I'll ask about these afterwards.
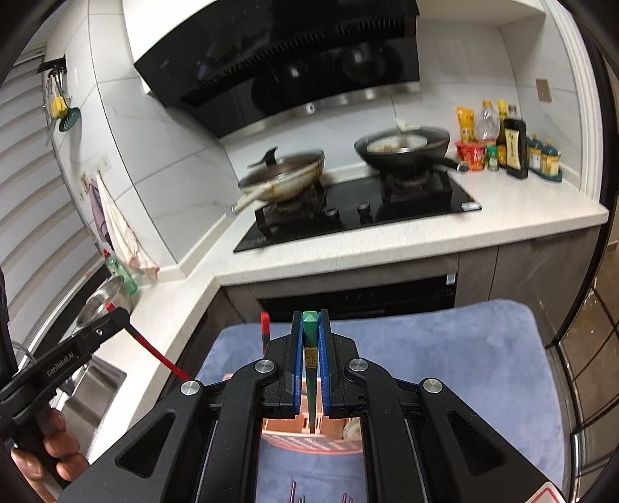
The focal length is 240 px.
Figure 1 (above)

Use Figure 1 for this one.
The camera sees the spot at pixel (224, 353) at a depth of 0.486 m.
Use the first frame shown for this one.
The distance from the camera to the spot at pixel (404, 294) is 0.614 m.
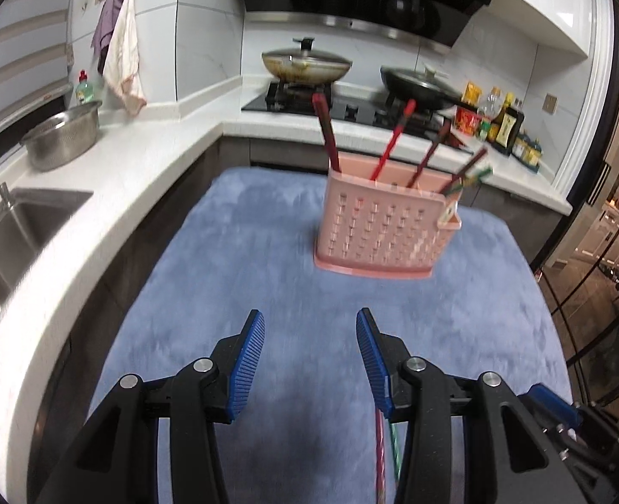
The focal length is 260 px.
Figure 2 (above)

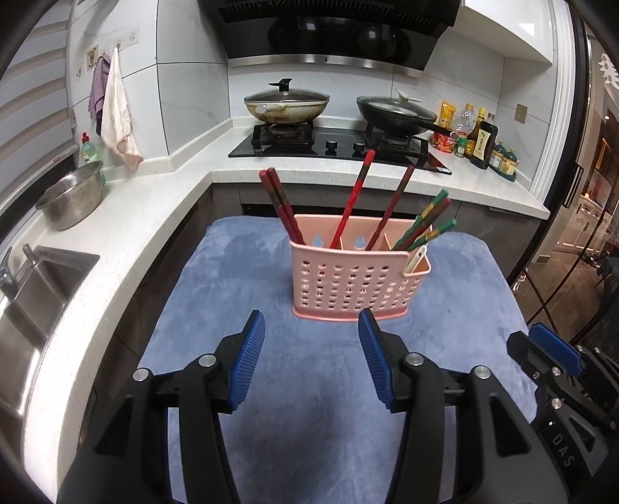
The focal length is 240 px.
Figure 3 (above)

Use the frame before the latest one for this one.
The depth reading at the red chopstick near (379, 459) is 0.195 m.
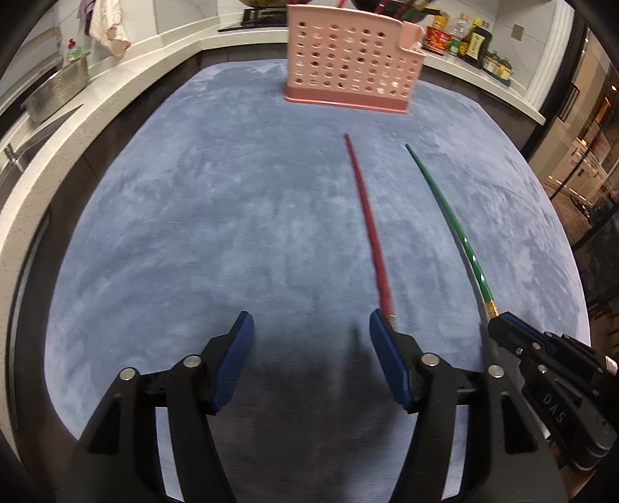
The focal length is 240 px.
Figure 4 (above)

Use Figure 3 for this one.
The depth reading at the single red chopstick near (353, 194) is 0.282 m.
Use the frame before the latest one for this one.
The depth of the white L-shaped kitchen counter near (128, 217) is 0.442 m.
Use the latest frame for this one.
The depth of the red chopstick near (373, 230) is 0.183 m.
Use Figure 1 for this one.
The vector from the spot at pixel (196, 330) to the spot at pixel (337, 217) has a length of 0.500 m.
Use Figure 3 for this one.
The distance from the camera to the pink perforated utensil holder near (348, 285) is 0.294 m.
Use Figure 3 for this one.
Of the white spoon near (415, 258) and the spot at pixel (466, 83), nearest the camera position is the white spoon near (415, 258).
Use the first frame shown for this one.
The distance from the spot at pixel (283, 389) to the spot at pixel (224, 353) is 0.485 m.
